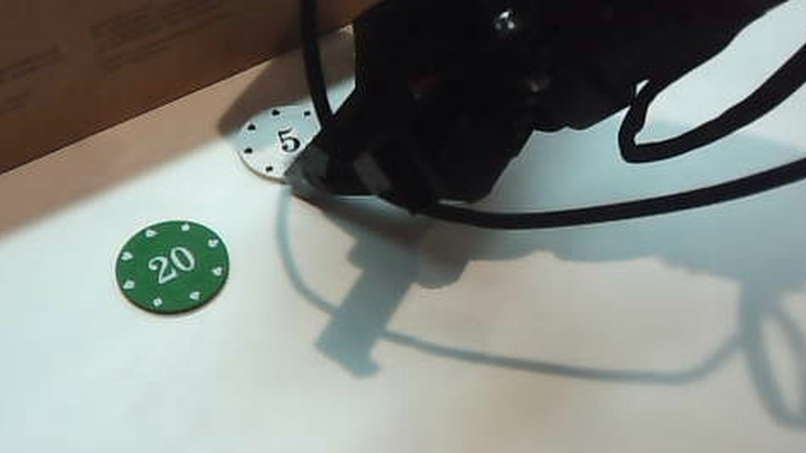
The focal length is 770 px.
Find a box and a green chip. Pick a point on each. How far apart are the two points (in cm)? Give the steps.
Box: pixel (43, 40), depth ≈ 26.0 cm
Green chip: pixel (171, 270), depth ≈ 26.1 cm
Gap in the image plane ≈ 8.7 cm
Depth gap = 26.1 - 26.0 = 0.1 cm
Distance = √(gap in the image plane² + depth gap²) = √(8.7² + 0.1²) = 8.7 cm
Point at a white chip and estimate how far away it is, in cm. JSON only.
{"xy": [277, 139], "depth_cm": 29.6}
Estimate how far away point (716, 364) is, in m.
0.243
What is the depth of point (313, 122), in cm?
30.1
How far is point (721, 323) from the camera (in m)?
0.251
